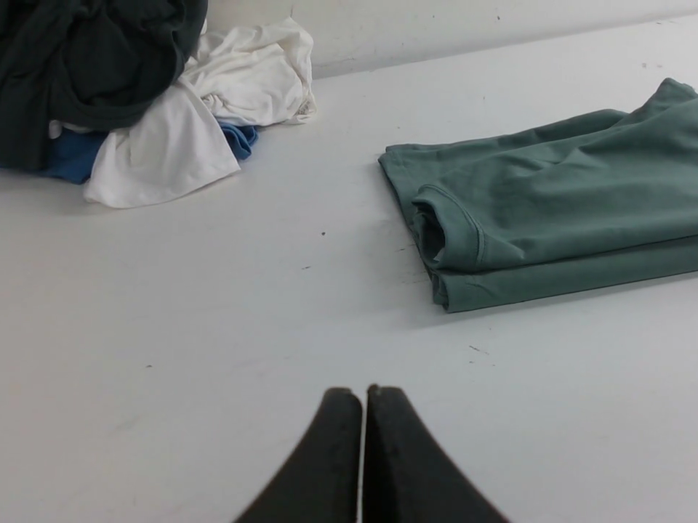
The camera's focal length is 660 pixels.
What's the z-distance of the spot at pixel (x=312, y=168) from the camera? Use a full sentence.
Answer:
Seen from the camera, the spot at pixel (x=312, y=168) lies at a depth of 0.652 m.
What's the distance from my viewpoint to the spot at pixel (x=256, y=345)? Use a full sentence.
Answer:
From the lens, the spot at pixel (x=256, y=345) is about 0.463 m away.
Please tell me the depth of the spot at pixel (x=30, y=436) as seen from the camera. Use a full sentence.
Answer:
The estimated depth of the spot at pixel (x=30, y=436) from the camera is 0.414 m.
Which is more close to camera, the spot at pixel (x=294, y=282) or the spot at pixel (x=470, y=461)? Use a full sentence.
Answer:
In this photo, of the spot at pixel (x=294, y=282) and the spot at pixel (x=470, y=461), the one closer to the camera is the spot at pixel (x=470, y=461).
